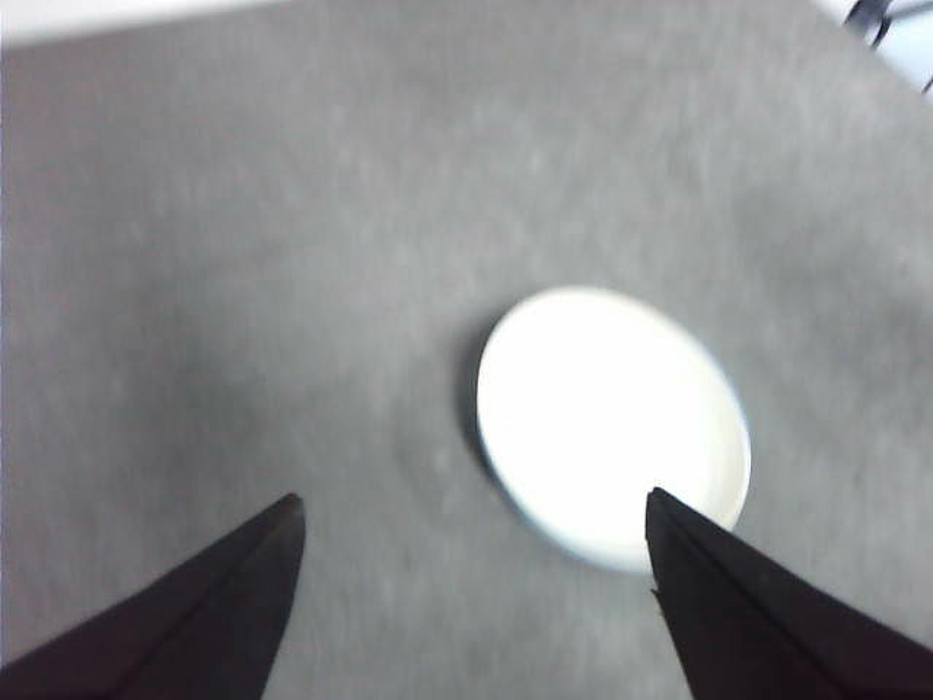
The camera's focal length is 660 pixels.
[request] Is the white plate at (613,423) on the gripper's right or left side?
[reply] right
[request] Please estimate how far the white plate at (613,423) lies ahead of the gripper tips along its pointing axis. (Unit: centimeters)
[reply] 33.3 cm
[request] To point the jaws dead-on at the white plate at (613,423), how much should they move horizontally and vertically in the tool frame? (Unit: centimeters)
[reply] 9.9 cm to the right, 15.0 cm down
